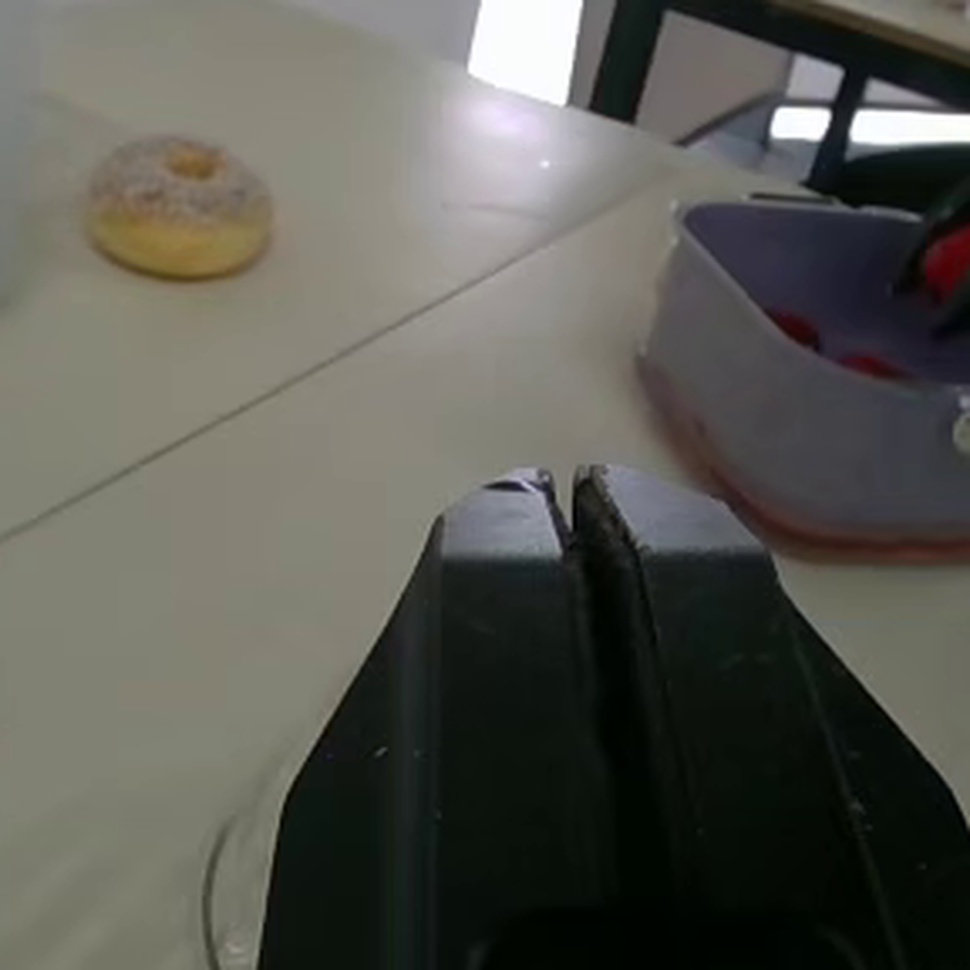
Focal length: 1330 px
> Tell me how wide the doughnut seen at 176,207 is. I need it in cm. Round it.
7 centimeters
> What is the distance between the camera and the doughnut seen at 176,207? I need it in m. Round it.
0.52 meters from the camera.
